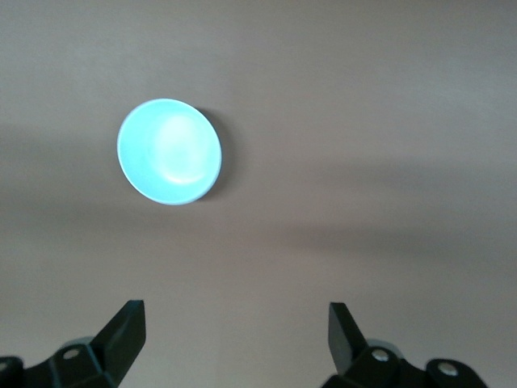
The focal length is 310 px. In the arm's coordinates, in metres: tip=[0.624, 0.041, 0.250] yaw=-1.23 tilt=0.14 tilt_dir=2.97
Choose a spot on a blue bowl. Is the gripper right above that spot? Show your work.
Blue bowl: pixel (167, 143)
Spot straight below the gripper: (263, 196)
Offset right in the image ≈ -0.117 m
Offset up in the image ≈ 0.070 m
Image right, in the arm's axes = (cos(yaw), sin(yaw)) = (cos(-1.23), sin(-1.23)) = (0.334, -0.942)
Image up, in the arm's axes = (-sin(yaw), cos(yaw)) = (0.942, 0.334)
Move = offset right × image right + offset up × image up = -0.117 × (0.334, -0.942) + 0.070 × (0.942, 0.334) = (0.027, 0.134) m
Goal = tip + move = (0.624, 0.041) + (0.027, 0.134) = (0.651, 0.175) m
Distance to move = √(0.027² + 0.134²) = 0.137 m
Lined up (within 0.02 m)? 0.137 ≥ 0.02, so no
